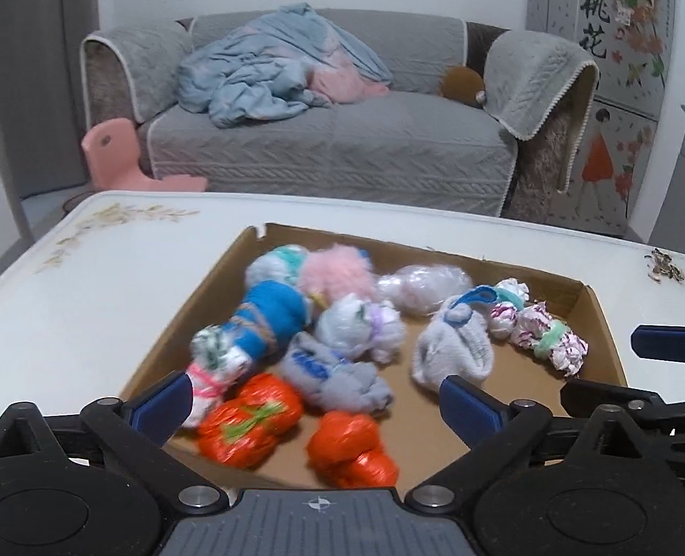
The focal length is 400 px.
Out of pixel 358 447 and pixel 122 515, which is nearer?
pixel 122 515

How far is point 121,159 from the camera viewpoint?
101.7cm

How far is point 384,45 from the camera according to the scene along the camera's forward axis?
1.409 metres

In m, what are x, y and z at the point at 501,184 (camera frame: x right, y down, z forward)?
(0.491, -0.289, 1.140)

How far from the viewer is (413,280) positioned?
320mm

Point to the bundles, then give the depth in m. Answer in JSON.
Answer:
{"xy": [317, 348], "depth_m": 0.263}

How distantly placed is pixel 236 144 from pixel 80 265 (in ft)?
2.653

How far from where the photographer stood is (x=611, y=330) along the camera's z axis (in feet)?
1.134

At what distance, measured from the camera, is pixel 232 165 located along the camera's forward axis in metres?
1.142

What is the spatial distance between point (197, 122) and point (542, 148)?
107.9 cm

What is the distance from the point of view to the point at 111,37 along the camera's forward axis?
0.932 meters

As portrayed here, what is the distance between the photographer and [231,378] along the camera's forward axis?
0.773 ft

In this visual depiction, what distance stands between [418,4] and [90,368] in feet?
5.724

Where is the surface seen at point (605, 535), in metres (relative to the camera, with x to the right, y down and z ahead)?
(0.042, 0.039, 0.042)

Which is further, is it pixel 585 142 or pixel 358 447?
pixel 585 142

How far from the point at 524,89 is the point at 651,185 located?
0.800 meters

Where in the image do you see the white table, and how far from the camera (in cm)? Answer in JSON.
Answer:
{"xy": [28, 310], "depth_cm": 32.5}

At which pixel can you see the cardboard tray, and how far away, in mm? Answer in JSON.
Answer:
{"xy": [601, 321], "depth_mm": 277}

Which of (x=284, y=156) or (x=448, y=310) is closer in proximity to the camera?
(x=448, y=310)

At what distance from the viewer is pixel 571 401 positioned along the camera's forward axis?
15.9 cm
